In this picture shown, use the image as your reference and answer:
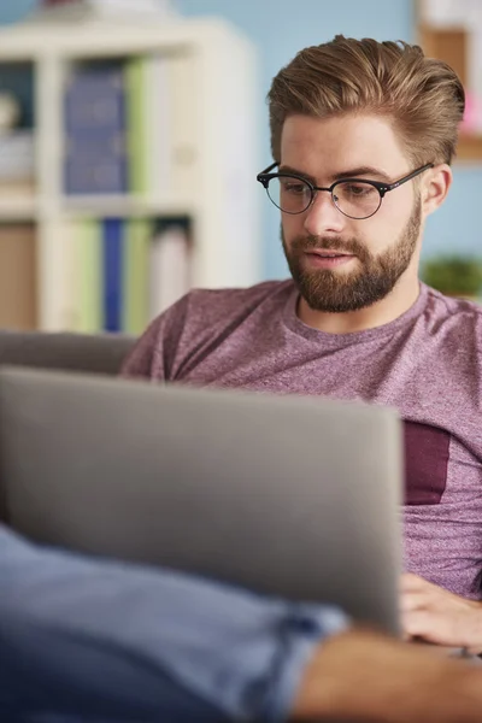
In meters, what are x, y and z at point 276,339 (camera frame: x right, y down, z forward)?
(0.05, -0.03, 1.41)

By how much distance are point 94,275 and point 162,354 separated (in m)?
1.65

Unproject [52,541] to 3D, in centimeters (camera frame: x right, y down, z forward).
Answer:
(-15, 14, 83)

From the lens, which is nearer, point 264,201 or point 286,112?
point 286,112

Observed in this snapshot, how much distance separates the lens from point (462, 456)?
49.4 inches

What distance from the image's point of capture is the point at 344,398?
4.23 feet

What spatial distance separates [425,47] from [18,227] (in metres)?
1.32

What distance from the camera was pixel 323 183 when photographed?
1.33m

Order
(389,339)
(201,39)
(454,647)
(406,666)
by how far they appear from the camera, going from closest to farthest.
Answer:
(406,666)
(454,647)
(389,339)
(201,39)

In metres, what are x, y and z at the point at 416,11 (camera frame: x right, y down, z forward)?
(0.51, -1.01, 3.02)

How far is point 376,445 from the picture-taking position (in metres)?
0.69

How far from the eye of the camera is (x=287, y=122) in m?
1.39

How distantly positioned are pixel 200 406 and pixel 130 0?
8.36ft

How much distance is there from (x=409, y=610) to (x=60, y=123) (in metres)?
2.33

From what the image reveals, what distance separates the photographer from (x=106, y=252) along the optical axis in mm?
3090

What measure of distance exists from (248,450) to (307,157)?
27.4 inches

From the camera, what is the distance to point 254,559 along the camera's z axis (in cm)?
74

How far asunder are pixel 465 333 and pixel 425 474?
20 cm

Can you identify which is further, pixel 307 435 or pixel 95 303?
pixel 95 303

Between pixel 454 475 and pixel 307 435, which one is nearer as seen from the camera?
pixel 307 435

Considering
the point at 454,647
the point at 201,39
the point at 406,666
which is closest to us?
the point at 406,666

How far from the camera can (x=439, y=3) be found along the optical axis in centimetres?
298

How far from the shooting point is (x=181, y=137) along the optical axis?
299cm
